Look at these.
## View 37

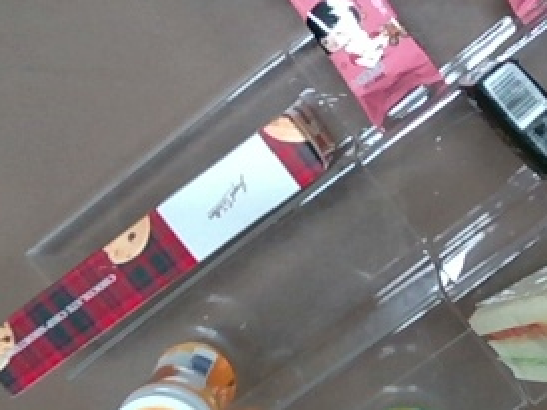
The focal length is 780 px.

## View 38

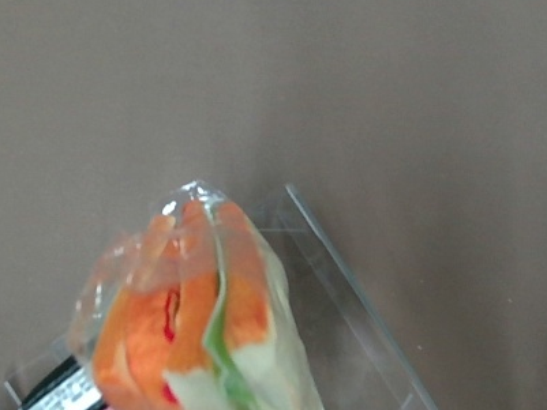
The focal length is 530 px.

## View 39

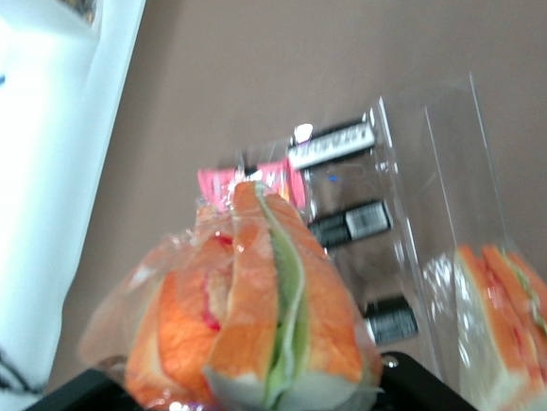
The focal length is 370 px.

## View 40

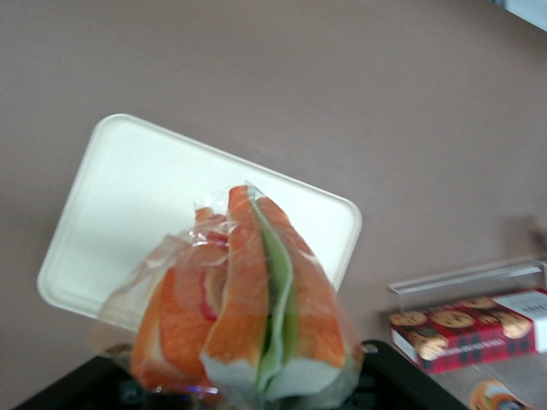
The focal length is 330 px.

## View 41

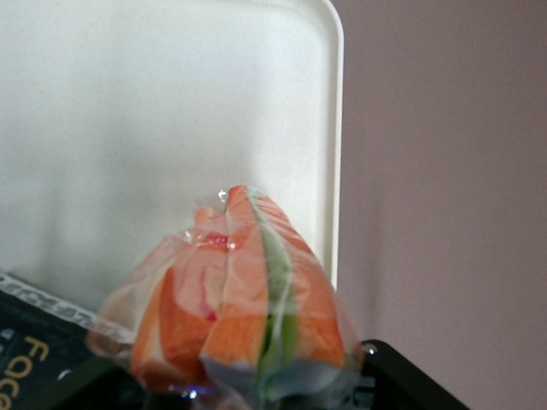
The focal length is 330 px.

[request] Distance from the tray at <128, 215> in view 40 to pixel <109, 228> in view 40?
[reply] 31 millimeters
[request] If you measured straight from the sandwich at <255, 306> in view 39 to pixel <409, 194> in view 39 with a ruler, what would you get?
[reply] Close to 398 millimeters.
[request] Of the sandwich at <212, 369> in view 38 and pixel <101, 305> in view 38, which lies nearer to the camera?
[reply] The nearer one is the sandwich at <212, 369> in view 38.
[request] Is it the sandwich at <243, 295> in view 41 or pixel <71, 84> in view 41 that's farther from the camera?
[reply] It's pixel <71, 84> in view 41.
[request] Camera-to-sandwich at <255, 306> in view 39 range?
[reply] Roughly 76 millimeters.
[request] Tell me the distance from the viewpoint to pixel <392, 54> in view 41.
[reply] Maybe 205 millimeters.
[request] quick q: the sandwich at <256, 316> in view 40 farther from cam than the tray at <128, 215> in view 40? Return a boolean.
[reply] false
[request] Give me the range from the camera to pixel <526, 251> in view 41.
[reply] 218 millimeters from the camera.
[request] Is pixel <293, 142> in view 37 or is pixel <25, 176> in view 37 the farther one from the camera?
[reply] pixel <25, 176> in view 37
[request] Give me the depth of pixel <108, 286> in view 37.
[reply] It's about 462 millimeters away.
